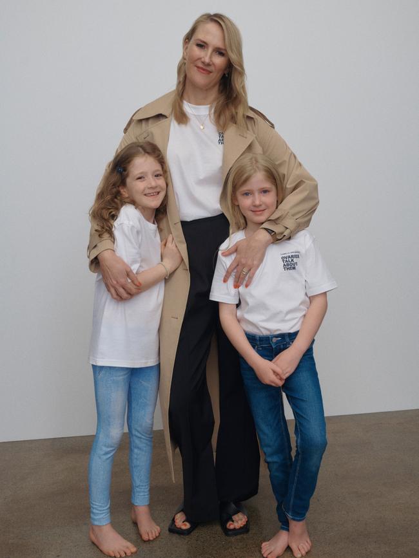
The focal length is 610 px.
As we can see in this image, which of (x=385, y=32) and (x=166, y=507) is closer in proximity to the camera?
(x=166, y=507)

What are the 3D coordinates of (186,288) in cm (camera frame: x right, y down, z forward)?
(-8, 3, 213)

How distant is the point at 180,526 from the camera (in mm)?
2191

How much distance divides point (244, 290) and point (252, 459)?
68 cm

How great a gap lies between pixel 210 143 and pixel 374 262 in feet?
5.35

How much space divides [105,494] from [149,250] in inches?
33.4

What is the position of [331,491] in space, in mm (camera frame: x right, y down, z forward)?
(493, 863, 2477)

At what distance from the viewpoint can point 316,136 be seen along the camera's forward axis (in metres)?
3.30

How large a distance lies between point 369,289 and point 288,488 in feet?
5.67

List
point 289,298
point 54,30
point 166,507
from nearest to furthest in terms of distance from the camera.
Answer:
point 289,298 < point 166,507 < point 54,30

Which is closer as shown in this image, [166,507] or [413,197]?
[166,507]

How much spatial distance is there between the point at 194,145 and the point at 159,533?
139cm

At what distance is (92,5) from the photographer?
10.2 feet

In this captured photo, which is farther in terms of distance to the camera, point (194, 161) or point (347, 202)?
point (347, 202)

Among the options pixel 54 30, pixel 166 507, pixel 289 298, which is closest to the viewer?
pixel 289 298

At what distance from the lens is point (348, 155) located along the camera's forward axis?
3340 mm

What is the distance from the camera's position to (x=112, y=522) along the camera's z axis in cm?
228

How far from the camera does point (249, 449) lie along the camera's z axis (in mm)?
2244

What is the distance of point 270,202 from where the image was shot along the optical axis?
80.8 inches

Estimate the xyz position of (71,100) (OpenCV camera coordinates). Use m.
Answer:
(-0.71, -0.92, 3.13)

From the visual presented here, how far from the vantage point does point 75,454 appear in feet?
10.0

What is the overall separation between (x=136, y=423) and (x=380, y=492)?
105 cm

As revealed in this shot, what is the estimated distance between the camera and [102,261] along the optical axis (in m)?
2.02
